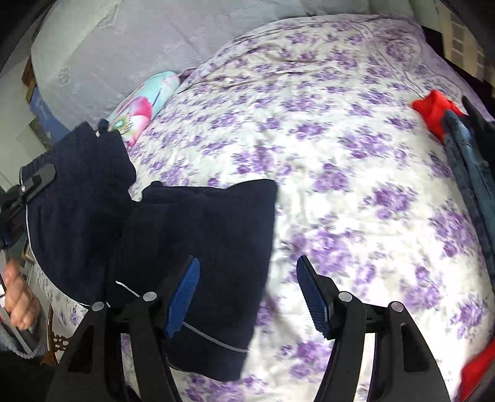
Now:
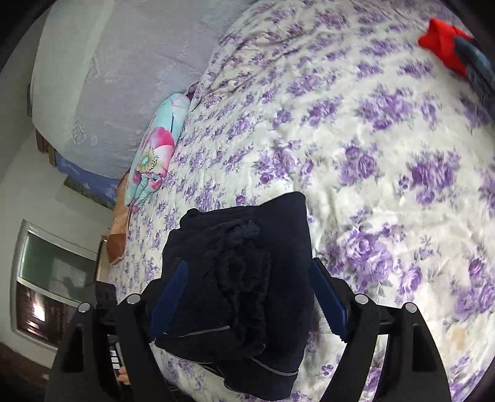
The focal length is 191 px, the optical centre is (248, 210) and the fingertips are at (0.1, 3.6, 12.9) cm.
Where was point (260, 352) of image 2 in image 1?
[212, 329]
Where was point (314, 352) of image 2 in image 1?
[271, 333]
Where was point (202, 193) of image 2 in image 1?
[170, 169]
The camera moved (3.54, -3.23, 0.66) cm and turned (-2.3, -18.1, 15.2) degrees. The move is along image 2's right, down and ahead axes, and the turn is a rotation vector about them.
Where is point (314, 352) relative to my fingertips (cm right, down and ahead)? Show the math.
Same point in image 1: (271, 333)
Lens distortion: too large to triangulate
Estimated depth ~ 12.1 cm
Right of the camera ~ 5.6 cm
Down from the camera ~ 12.0 cm
From the fingertips = (right, down, depth) - fingertips = (5.6, 12.0, 12.1) - (0.1, 3.6, 12.9) = (5.5, 8.4, -0.8) cm
Between the fingers? no
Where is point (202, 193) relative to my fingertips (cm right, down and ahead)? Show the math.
Same point in image 1: (170, 169)
Lens distortion: too large to triangulate
Estimated depth ~ 37.1 cm
Right of the camera ~ -9.2 cm
Down from the camera ~ -3.3 cm
From the fingertips = (right, down, depth) - fingertips = (-9.2, -3.3, 37.1) - (0.1, 3.6, 12.9) = (-9.3, -6.9, 24.2) cm
Between the fingers? no
